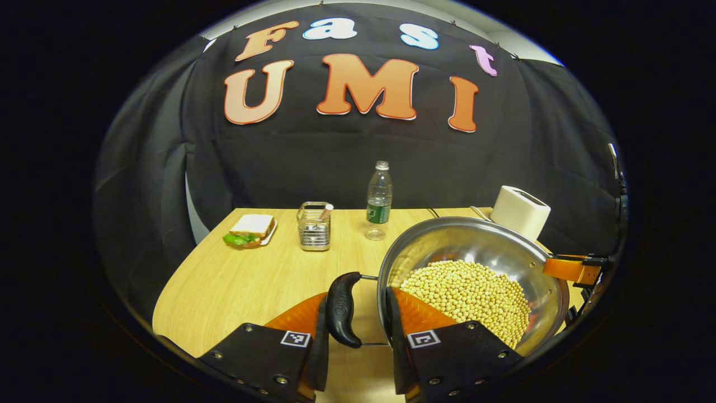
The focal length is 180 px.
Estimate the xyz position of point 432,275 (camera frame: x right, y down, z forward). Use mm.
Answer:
(104, 112, 217)

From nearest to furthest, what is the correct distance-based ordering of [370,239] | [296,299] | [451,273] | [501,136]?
[451,273]
[296,299]
[370,239]
[501,136]

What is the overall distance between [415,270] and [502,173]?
88.4cm

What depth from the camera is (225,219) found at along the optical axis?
50.8 cm

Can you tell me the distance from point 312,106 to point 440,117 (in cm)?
49.6

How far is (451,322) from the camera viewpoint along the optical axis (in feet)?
0.237

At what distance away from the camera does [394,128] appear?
1.987 feet

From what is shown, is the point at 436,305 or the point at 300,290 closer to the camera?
the point at 436,305

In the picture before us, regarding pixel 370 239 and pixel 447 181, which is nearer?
pixel 370 239

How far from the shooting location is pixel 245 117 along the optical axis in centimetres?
52.2

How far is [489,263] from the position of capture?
0.729 feet

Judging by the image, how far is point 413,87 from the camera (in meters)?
0.520

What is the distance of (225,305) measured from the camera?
0.217 meters

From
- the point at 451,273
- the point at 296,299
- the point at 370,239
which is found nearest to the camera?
the point at 451,273

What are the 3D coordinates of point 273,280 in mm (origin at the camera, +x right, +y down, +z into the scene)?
(-179, 182, 317)

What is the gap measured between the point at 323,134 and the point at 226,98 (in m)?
0.481

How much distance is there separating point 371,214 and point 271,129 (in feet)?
1.718

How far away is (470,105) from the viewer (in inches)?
21.61

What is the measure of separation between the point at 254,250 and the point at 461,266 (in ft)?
1.512

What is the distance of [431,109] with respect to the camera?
1.866ft

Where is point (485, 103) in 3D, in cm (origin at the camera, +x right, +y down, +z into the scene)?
(59.1, -53.1, 54.1)

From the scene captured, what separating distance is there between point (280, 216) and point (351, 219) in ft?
0.804

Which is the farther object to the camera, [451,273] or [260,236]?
[260,236]
